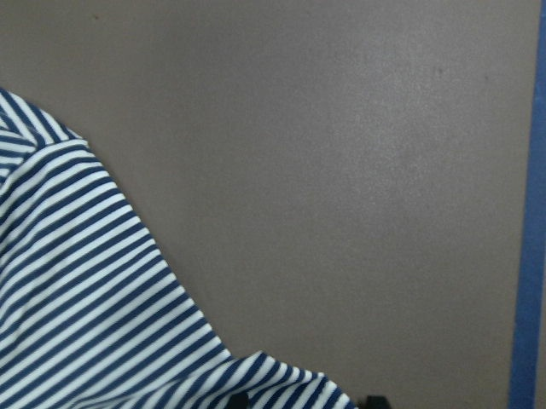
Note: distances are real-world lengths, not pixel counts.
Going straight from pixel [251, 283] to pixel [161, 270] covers 37 mm.
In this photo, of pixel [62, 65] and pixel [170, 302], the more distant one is pixel [62, 65].
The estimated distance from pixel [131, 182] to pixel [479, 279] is 153 mm.
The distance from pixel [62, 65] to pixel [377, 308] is 184 mm.
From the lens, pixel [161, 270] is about 162 mm away.
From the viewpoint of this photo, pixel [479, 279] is 162 mm away.
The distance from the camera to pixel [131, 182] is 176 mm.
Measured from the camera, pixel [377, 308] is 160 mm away.
